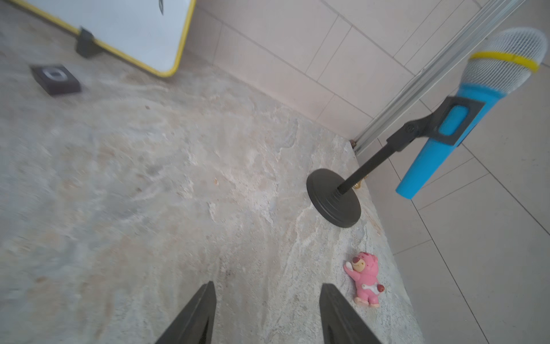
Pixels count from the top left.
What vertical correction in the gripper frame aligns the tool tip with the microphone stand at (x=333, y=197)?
0.089 m down
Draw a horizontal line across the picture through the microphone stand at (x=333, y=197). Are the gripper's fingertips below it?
Yes
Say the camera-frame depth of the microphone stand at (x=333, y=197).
About 0.345 m
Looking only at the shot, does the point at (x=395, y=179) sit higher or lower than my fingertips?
Higher
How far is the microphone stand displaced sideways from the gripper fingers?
0.116 m right
